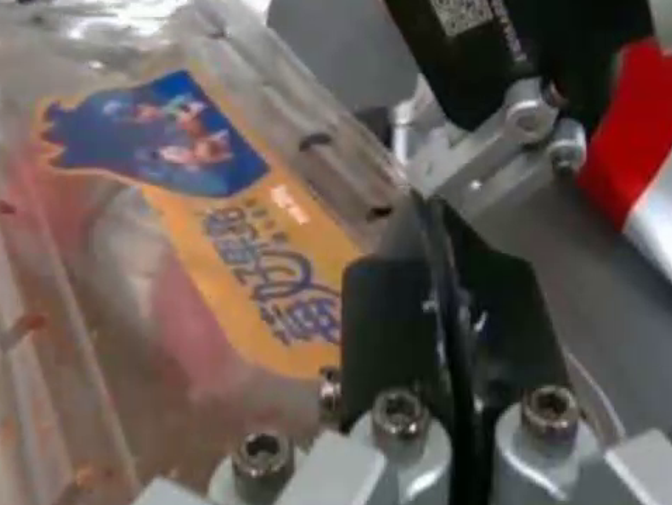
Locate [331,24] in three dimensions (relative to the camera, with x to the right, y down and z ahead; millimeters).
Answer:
(-2, -100, 400)

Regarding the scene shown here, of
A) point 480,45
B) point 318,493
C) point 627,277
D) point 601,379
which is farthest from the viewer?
point 627,277

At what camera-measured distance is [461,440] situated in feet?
0.330

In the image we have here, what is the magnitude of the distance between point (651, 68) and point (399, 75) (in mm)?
150

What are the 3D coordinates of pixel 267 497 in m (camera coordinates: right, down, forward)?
(-0.009, 0.024, 0.091)

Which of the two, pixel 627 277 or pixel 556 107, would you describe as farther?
pixel 627 277

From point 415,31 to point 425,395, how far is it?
7.5 centimetres

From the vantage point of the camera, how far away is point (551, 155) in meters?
0.162

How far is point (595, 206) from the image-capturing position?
298 millimetres

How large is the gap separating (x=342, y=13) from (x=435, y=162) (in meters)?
0.259

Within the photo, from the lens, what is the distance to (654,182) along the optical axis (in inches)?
9.77

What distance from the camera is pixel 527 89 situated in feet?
0.505

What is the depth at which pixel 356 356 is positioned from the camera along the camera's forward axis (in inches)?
4.14

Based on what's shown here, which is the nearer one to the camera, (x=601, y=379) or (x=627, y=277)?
(x=601, y=379)

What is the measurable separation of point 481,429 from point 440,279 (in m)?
0.030

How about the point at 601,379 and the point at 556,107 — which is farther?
the point at 601,379

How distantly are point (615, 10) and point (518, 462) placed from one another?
0.078m

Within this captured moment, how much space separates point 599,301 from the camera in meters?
0.250

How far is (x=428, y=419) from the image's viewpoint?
9.4 centimetres

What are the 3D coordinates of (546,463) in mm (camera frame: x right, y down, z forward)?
(27, 20, 88)

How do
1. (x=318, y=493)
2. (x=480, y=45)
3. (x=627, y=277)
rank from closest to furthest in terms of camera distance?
(x=318, y=493), (x=480, y=45), (x=627, y=277)

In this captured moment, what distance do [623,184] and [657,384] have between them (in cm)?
6.3

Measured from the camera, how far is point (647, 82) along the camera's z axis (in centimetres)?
24.1
